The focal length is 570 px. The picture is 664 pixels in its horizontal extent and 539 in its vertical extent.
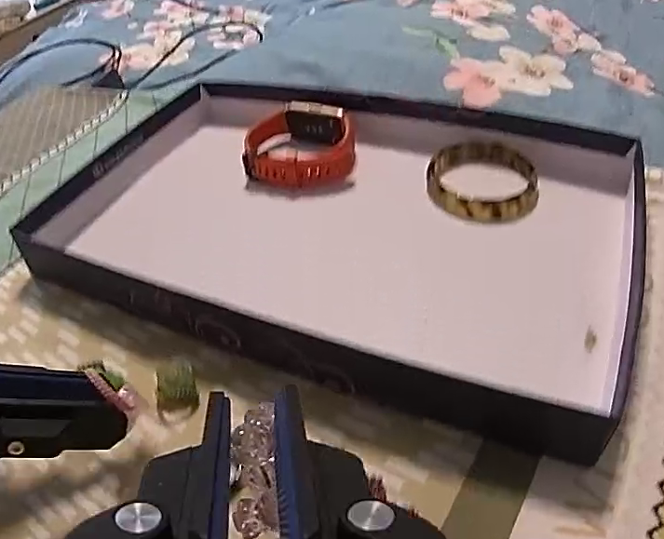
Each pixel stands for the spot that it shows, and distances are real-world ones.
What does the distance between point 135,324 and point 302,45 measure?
46.8 cm

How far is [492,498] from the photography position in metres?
0.18

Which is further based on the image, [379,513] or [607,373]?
[607,373]

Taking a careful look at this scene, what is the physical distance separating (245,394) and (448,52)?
47.1cm

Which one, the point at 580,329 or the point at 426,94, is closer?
the point at 580,329

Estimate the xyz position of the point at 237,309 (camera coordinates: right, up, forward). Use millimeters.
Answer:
(-36, -15, 213)

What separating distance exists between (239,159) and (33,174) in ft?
0.54

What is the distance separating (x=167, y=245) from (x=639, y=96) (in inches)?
20.33

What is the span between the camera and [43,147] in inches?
16.44

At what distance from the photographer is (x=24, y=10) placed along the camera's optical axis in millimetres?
1981

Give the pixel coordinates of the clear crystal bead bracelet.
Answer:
(256, 466)

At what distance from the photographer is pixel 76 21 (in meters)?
1.03

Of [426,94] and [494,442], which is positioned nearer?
[494,442]

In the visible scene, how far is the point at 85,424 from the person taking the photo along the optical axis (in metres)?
0.17

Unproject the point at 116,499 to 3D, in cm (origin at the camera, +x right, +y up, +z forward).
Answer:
(-7.7, -8.5, 18.7)

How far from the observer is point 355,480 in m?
0.09

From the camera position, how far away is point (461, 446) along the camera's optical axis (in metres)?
0.20

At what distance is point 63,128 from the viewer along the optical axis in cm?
43.5
